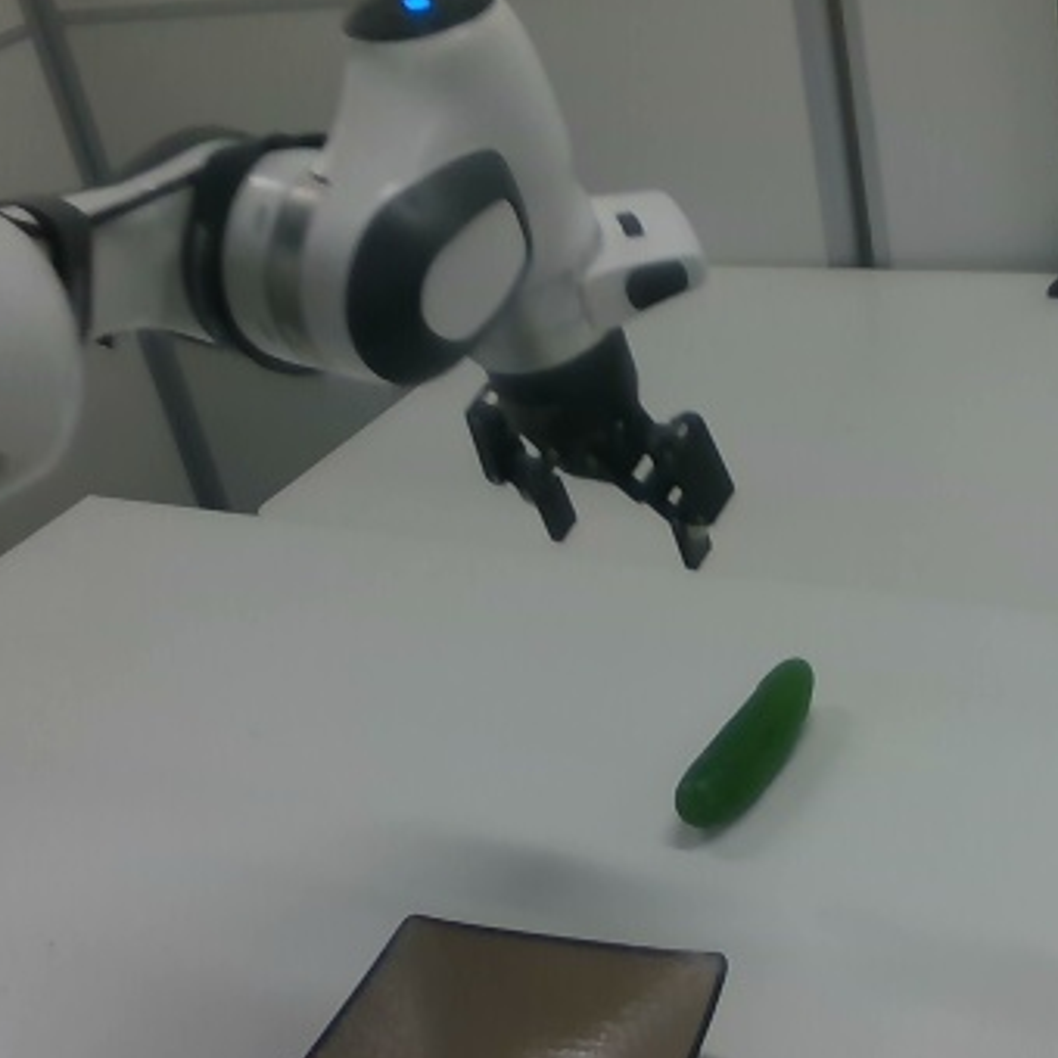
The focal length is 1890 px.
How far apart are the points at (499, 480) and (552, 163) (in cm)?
24.7
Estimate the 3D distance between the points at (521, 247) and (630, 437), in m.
0.164
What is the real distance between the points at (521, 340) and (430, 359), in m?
0.096
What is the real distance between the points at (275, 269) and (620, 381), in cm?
21.4
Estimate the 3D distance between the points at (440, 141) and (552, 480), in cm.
29.4
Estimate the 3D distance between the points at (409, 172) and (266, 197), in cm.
6.7
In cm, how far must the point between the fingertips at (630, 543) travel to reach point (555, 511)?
4.8
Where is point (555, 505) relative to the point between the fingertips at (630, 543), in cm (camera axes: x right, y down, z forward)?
-4.3, -2.2, 0.3
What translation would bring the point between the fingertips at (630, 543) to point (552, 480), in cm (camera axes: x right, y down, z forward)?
-4.5, -3.6, -0.3
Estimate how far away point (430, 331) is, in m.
0.823
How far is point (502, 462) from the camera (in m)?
1.071
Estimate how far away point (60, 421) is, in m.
0.668
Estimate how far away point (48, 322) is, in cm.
65.4
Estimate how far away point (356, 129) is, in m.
0.820
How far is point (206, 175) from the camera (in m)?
0.849
